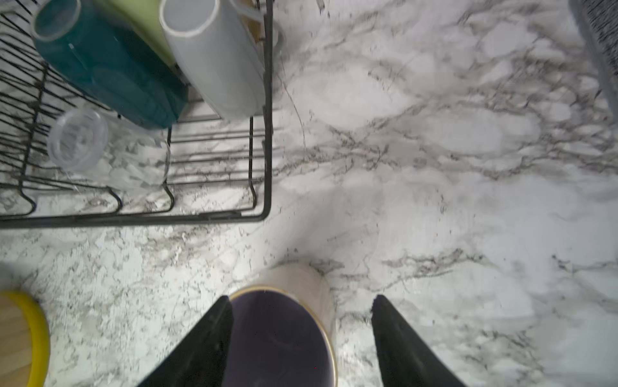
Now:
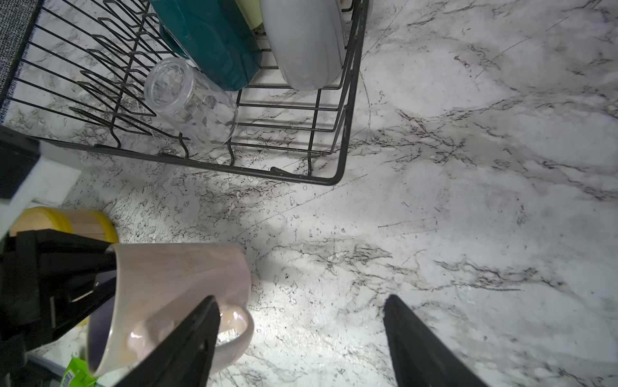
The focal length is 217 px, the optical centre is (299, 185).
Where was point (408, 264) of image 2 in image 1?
[359, 270]
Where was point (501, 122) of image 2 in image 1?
[414, 126]
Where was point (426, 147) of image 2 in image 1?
[358, 157]
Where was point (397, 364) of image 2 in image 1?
on the gripper
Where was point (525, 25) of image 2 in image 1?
[418, 41]
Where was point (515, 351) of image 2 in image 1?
[458, 327]
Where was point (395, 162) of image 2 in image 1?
[333, 175]
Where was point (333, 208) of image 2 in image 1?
[283, 230]
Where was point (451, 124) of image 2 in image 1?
[375, 133]
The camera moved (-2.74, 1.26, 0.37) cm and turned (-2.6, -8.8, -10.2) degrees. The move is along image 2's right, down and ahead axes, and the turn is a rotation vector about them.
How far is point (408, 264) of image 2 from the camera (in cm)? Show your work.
In image 1: (359, 270)
Lens distortion: small
Without the rotation = (359, 270) rotated by (2.6, 8.8, 10.2) degrees = (379, 275)
Shift in x = 379 - 408 = -29 px
Pixels from centre = 379 - 299 = 80 px
Depth = (focal length * move right - pixels from centre * move ahead) / shift = (217 * (-2.74) - 80 * 0.37) / (-29) = (-594.58 - 29.6) / (-29) = -624.18 / (-29) = 21.5 cm
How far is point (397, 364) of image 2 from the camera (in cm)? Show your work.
In image 1: it moves with the camera, so can't triangulate
Depth ≈ 8.3 cm
